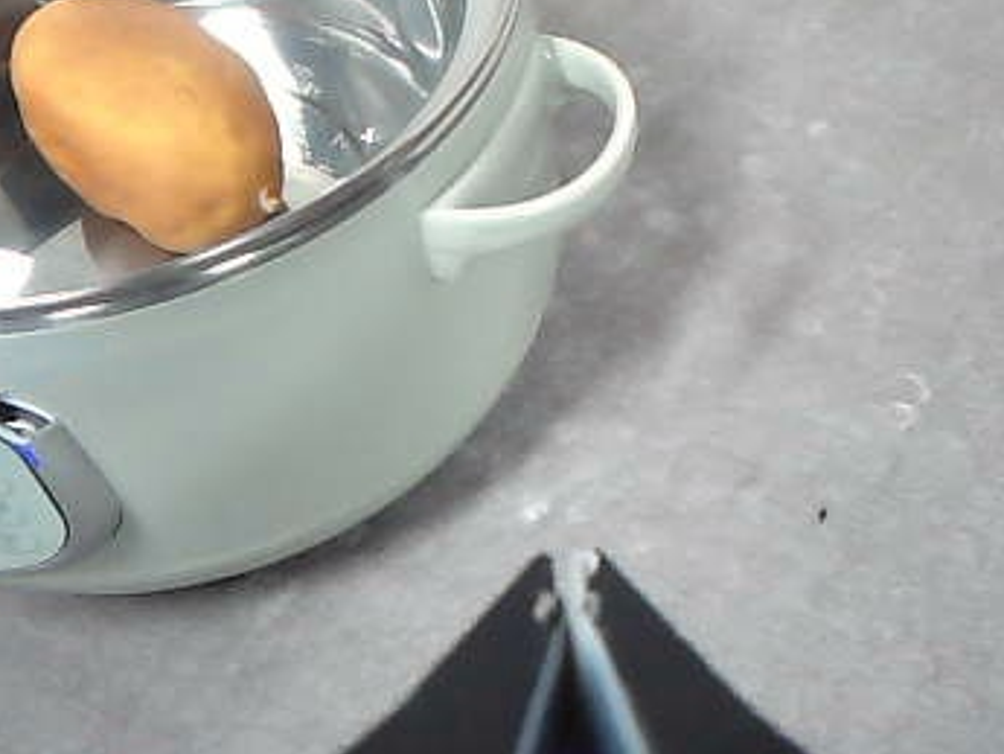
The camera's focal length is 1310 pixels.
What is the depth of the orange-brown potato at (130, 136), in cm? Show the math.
Physical size ≈ 6.0 cm
Edge pixels: (76, 191), (222, 45)
Size in the image = sqrt((222 - 76)^2 + (191 - 45)^2) = 206 px
Depth = focal length * physical size / size in the image = 1310 * 6.0 / 206 = 38.2 cm
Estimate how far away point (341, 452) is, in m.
0.34
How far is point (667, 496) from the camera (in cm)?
40.0
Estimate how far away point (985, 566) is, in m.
0.38
